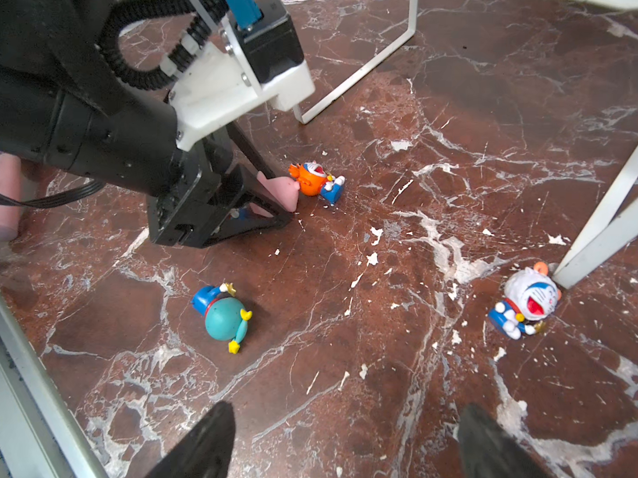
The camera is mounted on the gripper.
Bucketing x into two bins where bin 0 is the right half, which does the white-and-blue figurine at column 533, row 294 fall in, column 0 or column 1? -> Column 0.
Which side of the white-and-blue figurine at column 533, row 294, right or left from the camera's view, can a gripper come in from sideways with no risk of bumping the pink figurine at column 284, row 187? -> Right.
To close up the packing gap between the gripper and the pink figurine at column 284, row 187, which direction should the pink figurine at column 284, row 187 be pushed, as seen from the camera, left or right? -> Right.
